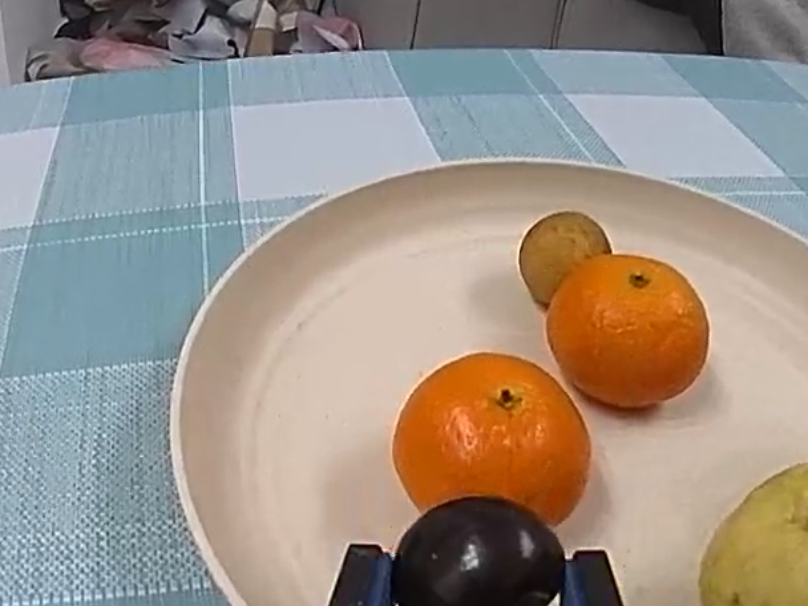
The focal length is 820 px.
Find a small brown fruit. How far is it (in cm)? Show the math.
Pixel: (568, 237)
Edges: (524, 280), (593, 220)
Size in pixels = sqrt((593 - 524)^2 + (280 - 220)^2) = 91 px
Physical size: about 2.5 cm
Distance from the camera = focal length * physical size / size in pixels = 820 * 2.5 / 91 = 22.5 cm
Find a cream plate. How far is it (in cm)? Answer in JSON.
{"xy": [302, 358], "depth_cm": 20.4}
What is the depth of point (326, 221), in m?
0.223
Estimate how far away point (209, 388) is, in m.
0.176
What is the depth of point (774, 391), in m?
0.221
